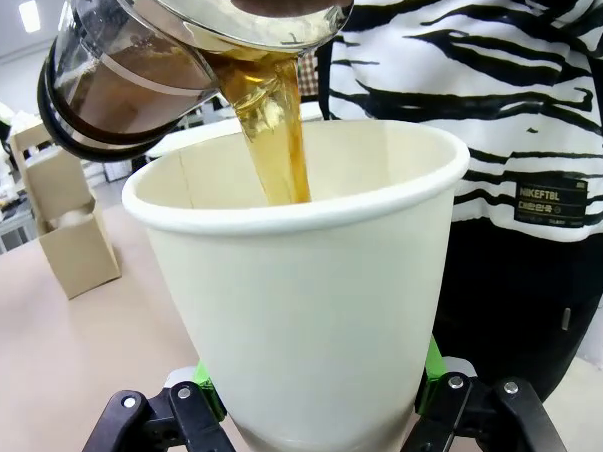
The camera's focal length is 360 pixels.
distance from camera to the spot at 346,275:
61 mm.
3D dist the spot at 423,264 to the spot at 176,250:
48 mm.
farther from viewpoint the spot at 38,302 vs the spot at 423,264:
The spot at 38,302.
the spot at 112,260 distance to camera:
422 mm.
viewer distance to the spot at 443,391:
88 mm.
